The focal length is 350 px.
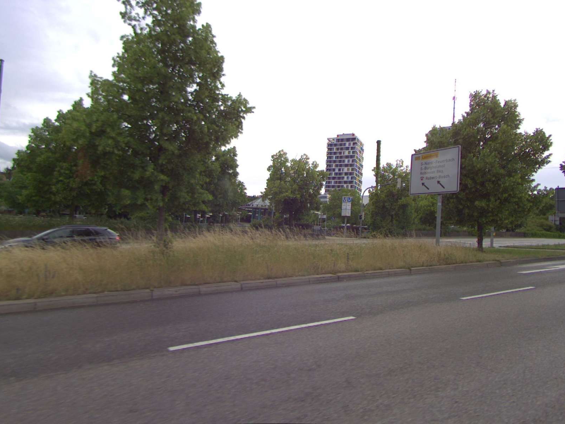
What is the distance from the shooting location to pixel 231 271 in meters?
8.96

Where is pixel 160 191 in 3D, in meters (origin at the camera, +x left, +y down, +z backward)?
(3.56, -0.58, -10.03)

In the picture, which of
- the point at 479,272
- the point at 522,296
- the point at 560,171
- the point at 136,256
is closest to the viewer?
the point at 522,296

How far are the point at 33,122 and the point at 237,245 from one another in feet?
77.0

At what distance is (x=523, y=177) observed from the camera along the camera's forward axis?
16894mm

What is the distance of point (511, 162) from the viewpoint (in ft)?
56.5

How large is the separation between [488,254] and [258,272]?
37.0 feet

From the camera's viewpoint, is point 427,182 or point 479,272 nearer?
point 479,272

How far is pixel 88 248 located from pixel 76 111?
3362 mm

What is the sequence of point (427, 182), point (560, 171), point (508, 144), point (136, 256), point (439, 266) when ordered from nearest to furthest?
point (136, 256) < point (439, 266) < point (427, 182) < point (508, 144) < point (560, 171)

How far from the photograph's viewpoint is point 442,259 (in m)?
12.9

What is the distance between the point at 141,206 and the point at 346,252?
20.4 ft

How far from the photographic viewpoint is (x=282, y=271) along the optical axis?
30.8ft

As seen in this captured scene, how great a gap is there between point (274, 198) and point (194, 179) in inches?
1077

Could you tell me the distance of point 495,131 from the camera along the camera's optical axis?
17626 mm

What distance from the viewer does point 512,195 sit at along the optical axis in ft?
54.5

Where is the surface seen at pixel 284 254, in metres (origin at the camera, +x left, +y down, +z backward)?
(-0.05, 1.27, -10.65)

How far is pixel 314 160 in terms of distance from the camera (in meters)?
37.1

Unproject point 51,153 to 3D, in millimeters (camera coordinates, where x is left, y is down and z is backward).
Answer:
(16796, -4096, -25019)

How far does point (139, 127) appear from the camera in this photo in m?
9.85

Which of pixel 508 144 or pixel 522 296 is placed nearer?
pixel 522 296

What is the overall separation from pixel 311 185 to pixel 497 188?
2109cm

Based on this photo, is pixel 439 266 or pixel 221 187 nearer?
pixel 439 266
